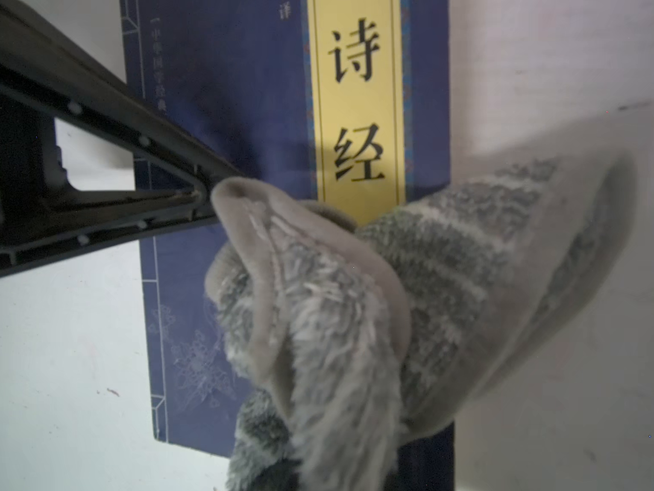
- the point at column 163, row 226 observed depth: 10.8 centimeters
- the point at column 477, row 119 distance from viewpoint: 8.3 centimeters
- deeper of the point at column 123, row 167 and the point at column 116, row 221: the point at column 123, row 167
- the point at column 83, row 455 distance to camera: 17.4 centimeters
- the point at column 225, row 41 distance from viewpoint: 11.0 centimeters
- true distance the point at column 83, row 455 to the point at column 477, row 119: 25.5 centimeters
